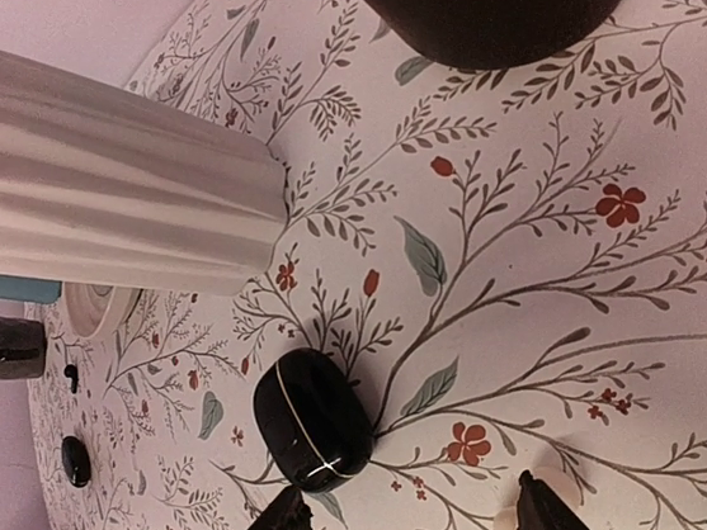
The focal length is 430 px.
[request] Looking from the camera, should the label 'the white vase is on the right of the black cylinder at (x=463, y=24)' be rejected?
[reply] Yes.
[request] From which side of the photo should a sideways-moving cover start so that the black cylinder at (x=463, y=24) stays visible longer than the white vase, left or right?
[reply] Left.
